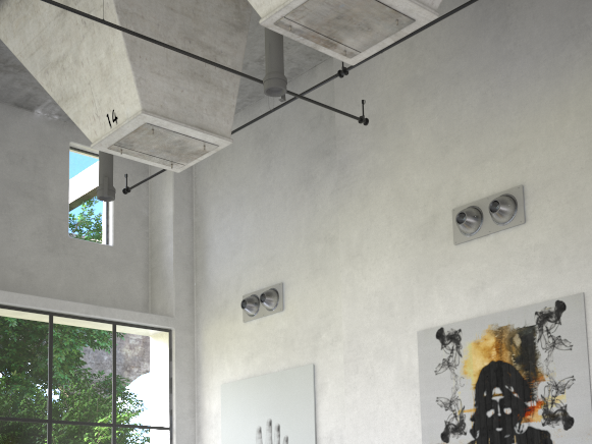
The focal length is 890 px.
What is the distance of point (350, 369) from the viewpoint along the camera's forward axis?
12135 millimetres

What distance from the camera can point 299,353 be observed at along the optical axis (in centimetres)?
1368

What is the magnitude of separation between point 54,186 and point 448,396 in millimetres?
8308

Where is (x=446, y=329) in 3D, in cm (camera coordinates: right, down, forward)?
(186, 131, 1098)

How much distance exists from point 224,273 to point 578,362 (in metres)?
7.43

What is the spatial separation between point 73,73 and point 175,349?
617 centimetres

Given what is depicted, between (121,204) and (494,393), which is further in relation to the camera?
(121,204)

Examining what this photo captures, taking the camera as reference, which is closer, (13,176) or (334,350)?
(334,350)

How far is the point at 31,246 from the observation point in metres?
15.1

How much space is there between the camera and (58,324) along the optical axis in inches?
1359

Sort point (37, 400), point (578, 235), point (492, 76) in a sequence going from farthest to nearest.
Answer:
point (37, 400)
point (492, 76)
point (578, 235)

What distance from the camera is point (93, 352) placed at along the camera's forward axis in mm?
40565

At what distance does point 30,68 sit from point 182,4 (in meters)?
2.17

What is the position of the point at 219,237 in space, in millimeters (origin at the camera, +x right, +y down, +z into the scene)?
(-1335, 283, 15886)

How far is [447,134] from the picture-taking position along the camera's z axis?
38.4 ft

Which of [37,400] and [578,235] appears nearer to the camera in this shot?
[578,235]

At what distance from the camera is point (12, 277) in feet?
48.5

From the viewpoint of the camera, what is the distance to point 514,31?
11258 millimetres

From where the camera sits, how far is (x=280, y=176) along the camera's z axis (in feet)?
48.8

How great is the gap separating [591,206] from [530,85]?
1779mm

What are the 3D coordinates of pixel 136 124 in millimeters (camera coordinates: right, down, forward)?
(-1732, -1026, 10074)

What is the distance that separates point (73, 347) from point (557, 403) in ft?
91.8

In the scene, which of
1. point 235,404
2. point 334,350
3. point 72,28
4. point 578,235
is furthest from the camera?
point 235,404
